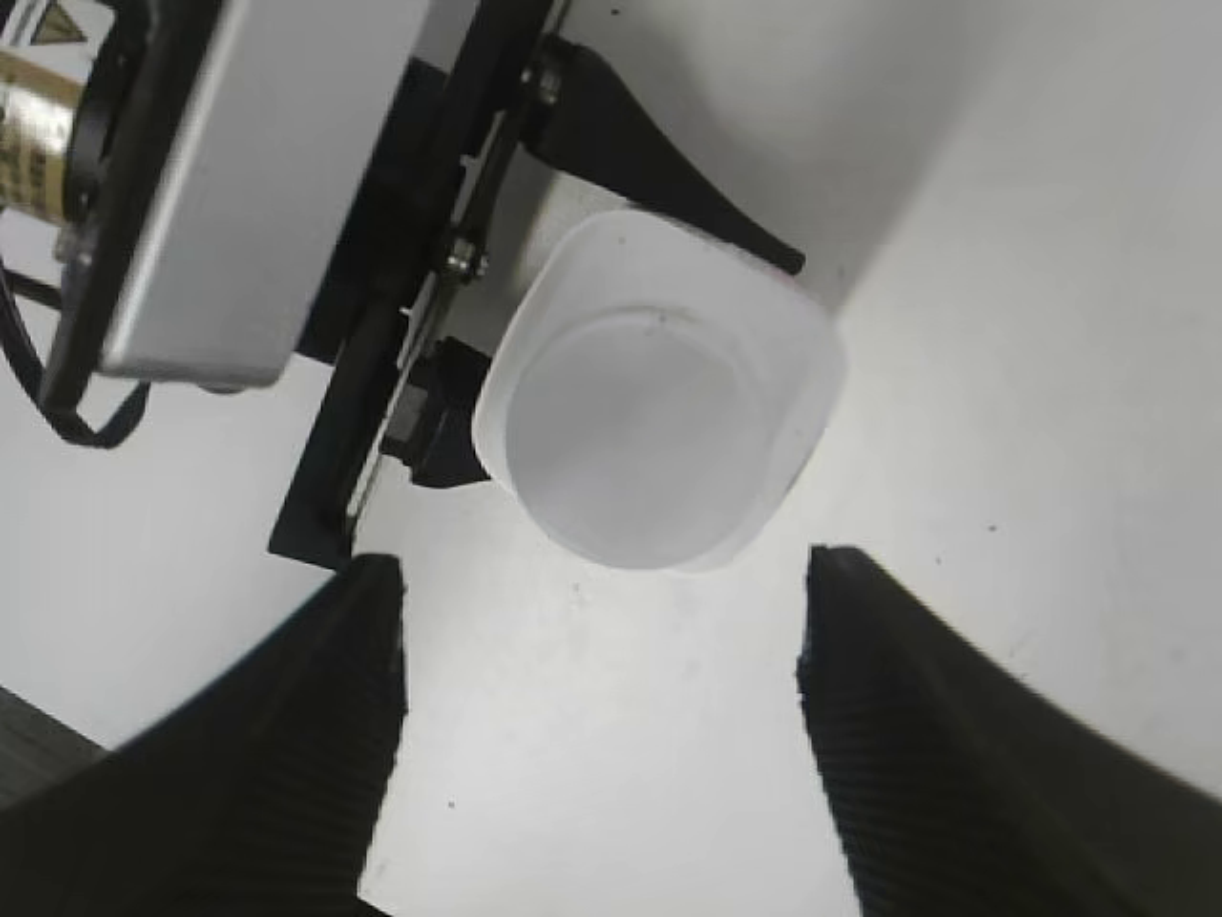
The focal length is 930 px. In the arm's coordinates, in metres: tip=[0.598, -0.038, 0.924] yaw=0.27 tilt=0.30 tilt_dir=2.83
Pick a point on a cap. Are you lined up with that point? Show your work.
Cap: at (631, 430)
Where the gripper would land: (631, 571)
Offset right in the picture: about 0.000 m
Offset up in the picture: about 0.022 m
Picture right, in the arm's axes = (cos(yaw), sin(yaw)) = (cos(0.27), sin(0.27)) = (0.964, 0.267)
Picture up, in the arm's axes = (-sin(yaw), cos(yaw)) = (-0.267, 0.964)
Move = offset right * picture right + offset up * picture up = 0.000 * (0.964, 0.267) + 0.022 * (-0.267, 0.964) = (-0.006, 0.021) m
Target = tip + move = (0.598, -0.038) + (-0.006, 0.021) = (0.592, -0.017) m
Distance to move = sqrt((-0.006)^2 + 0.021^2) = 0.022 m
Lined up (within 0.02 m)? 0.022 >= 0.02, so no
